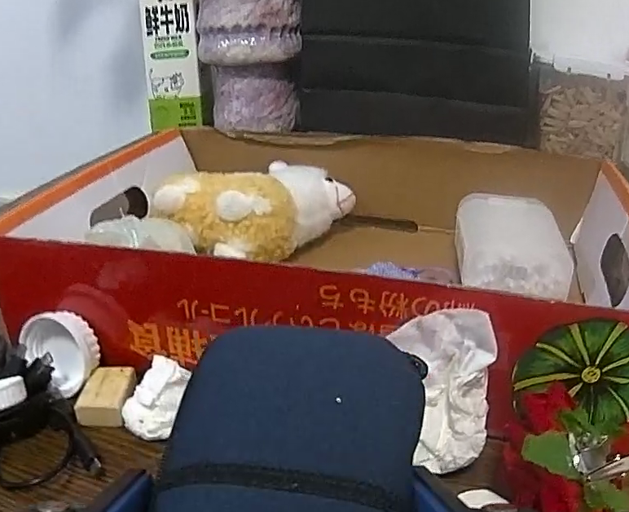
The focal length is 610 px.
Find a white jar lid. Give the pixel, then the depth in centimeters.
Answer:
(61, 339), 26.4 centimeters

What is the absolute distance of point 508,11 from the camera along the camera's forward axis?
0.574 metres

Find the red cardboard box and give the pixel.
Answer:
(342, 319)

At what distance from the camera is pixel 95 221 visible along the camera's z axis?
0.363m

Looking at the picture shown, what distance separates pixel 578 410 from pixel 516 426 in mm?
25

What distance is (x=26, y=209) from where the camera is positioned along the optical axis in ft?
1.007

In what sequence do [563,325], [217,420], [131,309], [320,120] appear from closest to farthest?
[217,420], [563,325], [131,309], [320,120]

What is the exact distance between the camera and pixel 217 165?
478mm

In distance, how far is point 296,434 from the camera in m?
0.131

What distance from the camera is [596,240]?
0.362 metres

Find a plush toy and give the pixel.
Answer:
(252, 217)

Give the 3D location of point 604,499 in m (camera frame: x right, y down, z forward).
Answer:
(0.101, 0.080, 0.179)

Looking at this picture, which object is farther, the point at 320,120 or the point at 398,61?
the point at 320,120

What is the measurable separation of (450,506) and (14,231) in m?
0.273

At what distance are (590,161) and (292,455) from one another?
13.93 inches

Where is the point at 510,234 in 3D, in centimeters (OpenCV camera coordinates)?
(11.6, -1.5, 34.9)

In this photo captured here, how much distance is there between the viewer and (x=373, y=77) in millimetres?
657

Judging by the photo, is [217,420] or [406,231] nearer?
[217,420]

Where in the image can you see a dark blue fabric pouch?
(293, 449)

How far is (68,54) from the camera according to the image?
91.0 cm

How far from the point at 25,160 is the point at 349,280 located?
98.8cm
